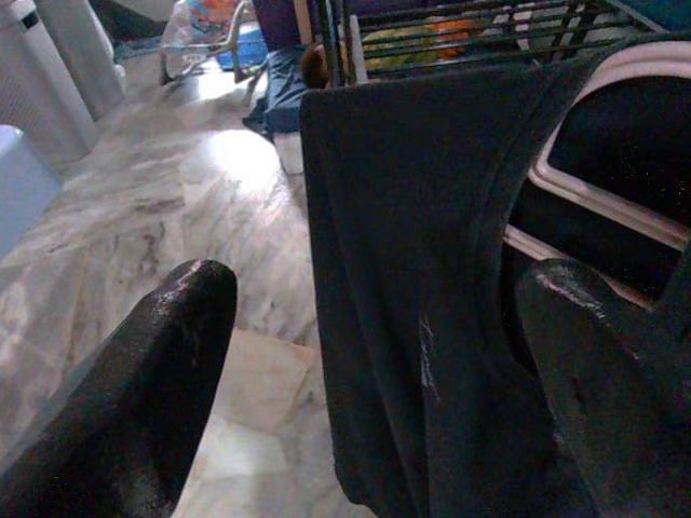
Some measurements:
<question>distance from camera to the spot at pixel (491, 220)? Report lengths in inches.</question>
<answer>7.5</answer>
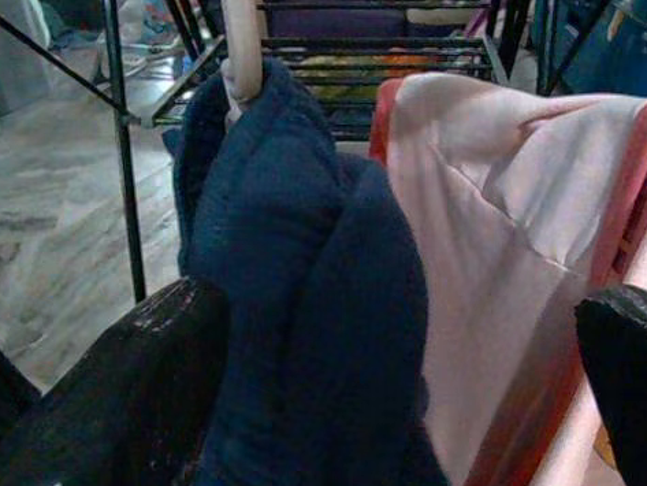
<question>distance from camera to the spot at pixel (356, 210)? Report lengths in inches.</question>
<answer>4.8</answer>
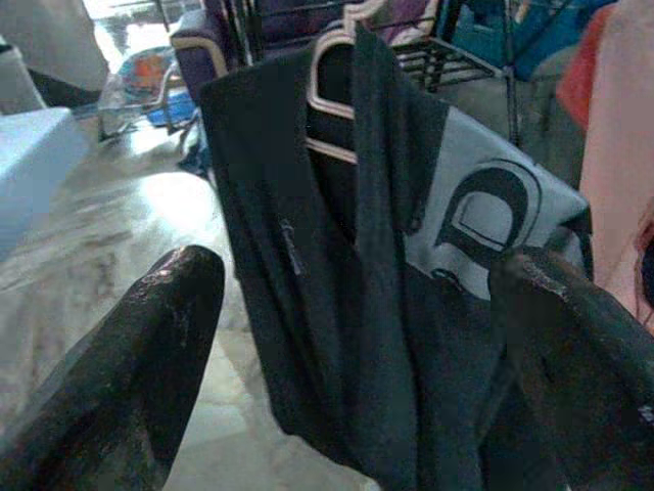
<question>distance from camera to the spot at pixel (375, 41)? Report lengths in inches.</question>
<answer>10.3</answer>
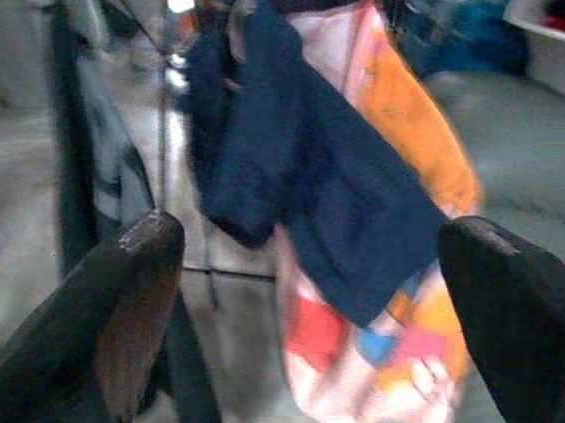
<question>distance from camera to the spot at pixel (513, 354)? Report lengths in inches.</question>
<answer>3.0</answer>
